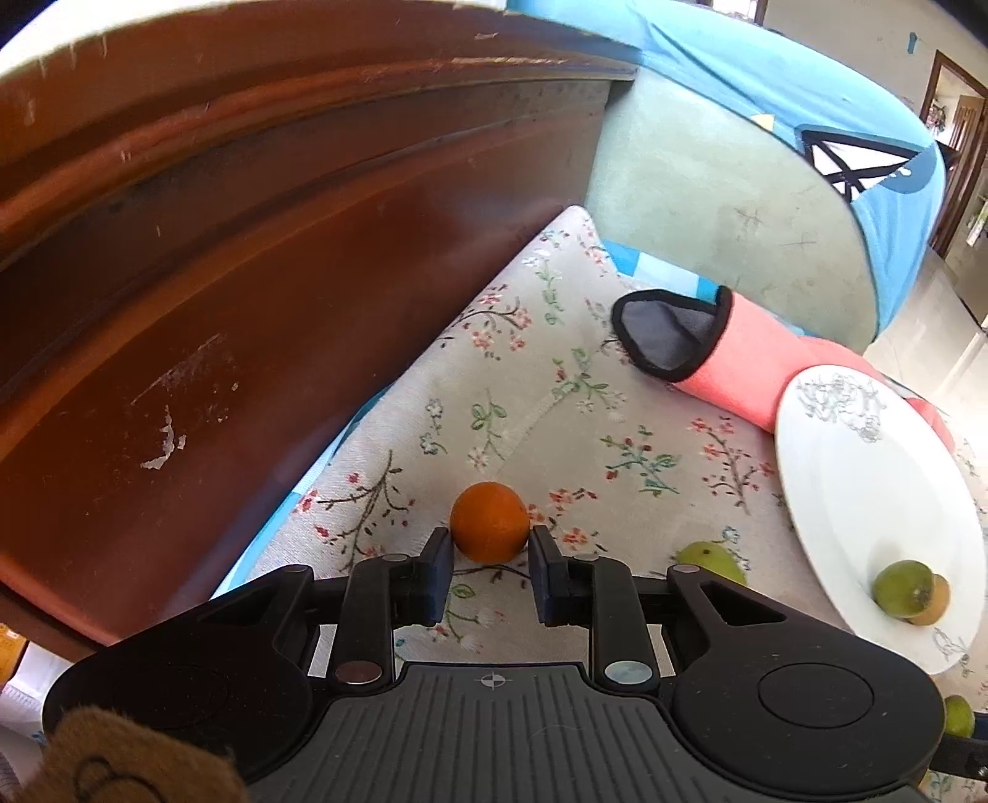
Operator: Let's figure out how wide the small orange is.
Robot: approx. 2.5 cm
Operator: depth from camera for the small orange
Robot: approx. 13.9 cm
